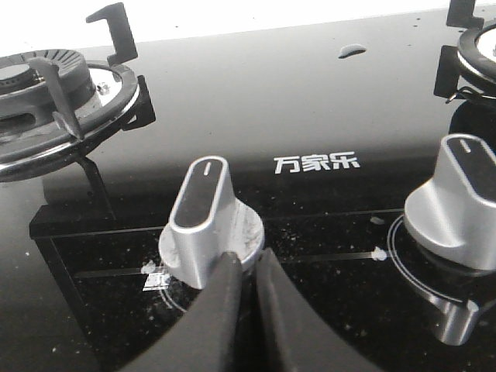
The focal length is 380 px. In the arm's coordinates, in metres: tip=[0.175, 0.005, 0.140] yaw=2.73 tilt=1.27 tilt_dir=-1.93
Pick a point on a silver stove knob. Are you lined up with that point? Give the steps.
Silver stove knob: pixel (203, 221)
Where the gripper would land if it went straight down: (259, 336)
Error right in the image ≈ -0.014 m
Error up in the image ≈ 0.019 m
Image right, in the arm's axes = (cos(yaw), sin(yaw)) = (cos(2.73), sin(2.73)) = (-0.916, 0.400)
Image up, in the arm's axes = (-sin(yaw), cos(yaw)) = (-0.400, -0.916)
Move = error right · image right + error up · image up = -0.014 · (-0.916, 0.400) + 0.019 · (-0.400, -0.916) = (0.005, -0.023) m
New position = tip + move = (0.175, 0.005) + (0.005, -0.023) = (0.180, -0.018) m
Length of the move = √(0.005² + (-0.023)²) = 0.024 m
Lined up (within 0.02 m)? 0.024 ≥ 0.02, so no
